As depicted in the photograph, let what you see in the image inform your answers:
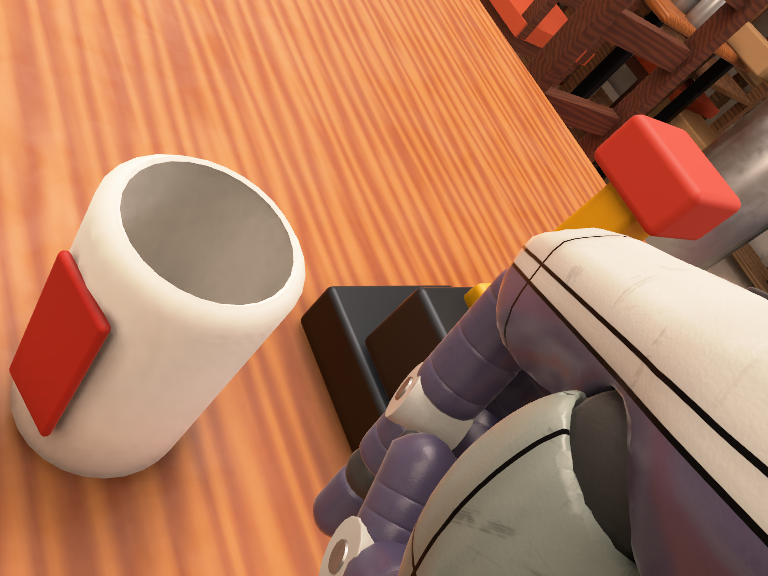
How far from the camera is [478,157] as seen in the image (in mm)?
622

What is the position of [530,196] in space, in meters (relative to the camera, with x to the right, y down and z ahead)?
(0.143, -0.089, 0.638)

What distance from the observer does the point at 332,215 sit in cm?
43.8

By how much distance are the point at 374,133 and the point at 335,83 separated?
56 millimetres

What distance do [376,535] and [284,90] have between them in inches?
16.64

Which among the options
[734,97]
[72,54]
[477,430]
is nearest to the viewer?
[477,430]

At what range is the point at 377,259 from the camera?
439 mm

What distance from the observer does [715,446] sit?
0.06m

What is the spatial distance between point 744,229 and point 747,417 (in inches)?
109.51

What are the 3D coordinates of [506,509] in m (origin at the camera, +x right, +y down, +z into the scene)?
(0.015, 0.027, 0.080)

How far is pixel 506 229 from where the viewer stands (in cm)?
57.0

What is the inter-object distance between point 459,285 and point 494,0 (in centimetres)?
182.1

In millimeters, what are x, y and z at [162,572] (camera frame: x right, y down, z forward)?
(-84, 108, 249)

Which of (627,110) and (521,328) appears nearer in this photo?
(521,328)

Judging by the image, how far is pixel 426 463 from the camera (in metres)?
0.13

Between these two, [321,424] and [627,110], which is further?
[627,110]

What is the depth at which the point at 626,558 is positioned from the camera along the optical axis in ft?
0.25

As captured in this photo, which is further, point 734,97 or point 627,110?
point 734,97

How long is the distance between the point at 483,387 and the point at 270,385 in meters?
0.21

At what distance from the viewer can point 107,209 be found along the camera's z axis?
187 millimetres

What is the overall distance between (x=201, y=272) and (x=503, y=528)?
0.20 metres

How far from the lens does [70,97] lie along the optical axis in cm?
36.4

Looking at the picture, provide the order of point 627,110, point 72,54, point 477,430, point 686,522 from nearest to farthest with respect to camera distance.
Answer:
1. point 686,522
2. point 477,430
3. point 72,54
4. point 627,110
